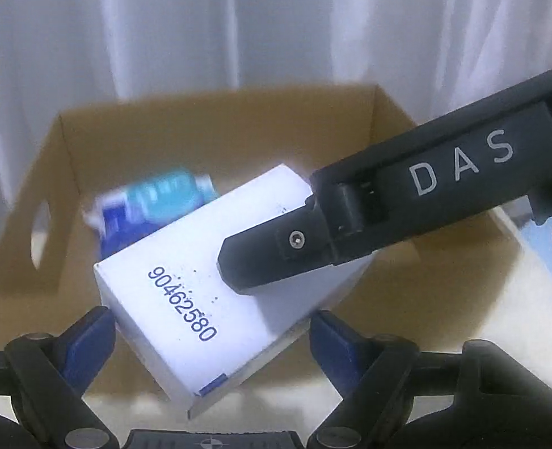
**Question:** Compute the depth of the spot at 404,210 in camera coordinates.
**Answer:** That's 8.9 centimetres.

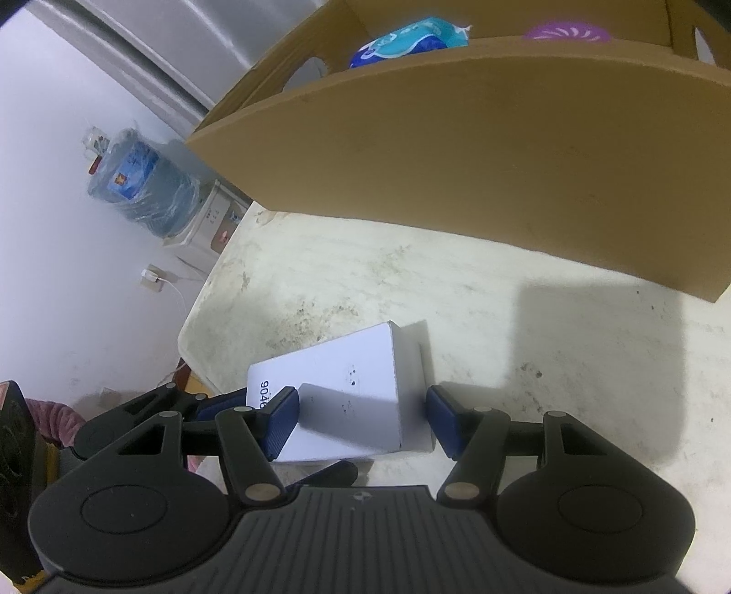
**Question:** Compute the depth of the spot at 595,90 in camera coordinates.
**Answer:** That's 6.7 centimetres.

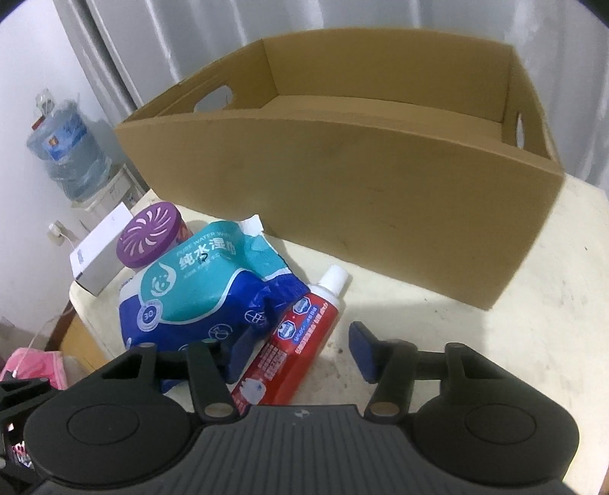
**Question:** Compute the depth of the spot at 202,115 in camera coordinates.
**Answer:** That's 16.2 centimetres.

